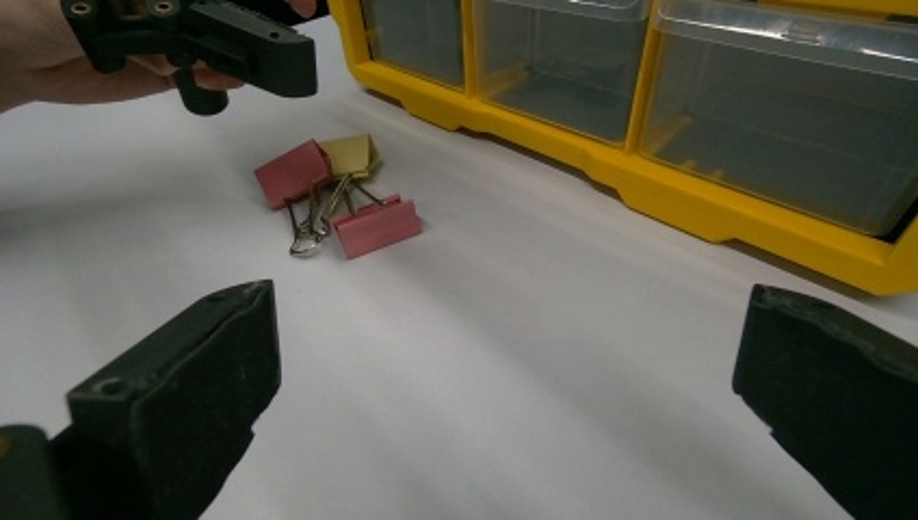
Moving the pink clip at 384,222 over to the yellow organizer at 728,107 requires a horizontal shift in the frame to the right.
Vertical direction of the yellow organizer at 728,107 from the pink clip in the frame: up
